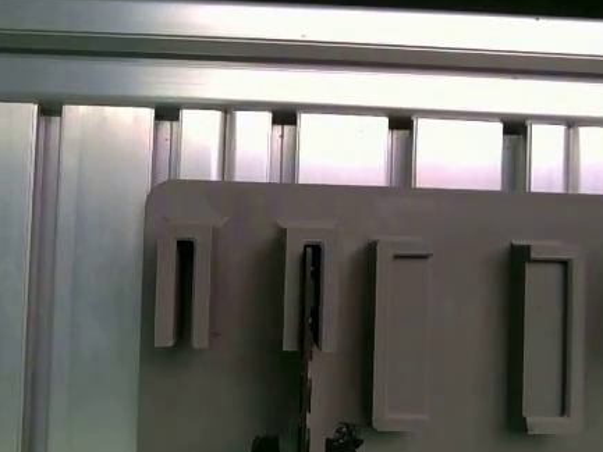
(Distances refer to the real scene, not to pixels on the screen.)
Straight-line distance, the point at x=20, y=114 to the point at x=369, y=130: 4.6 inches.
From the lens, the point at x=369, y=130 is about 7.4 inches away.
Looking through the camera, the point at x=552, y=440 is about 7.3 inches away.
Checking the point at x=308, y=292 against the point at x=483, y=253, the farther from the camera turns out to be the point at x=483, y=253.
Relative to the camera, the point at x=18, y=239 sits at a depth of 7.0 inches.
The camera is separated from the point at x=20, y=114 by 7.0 inches.
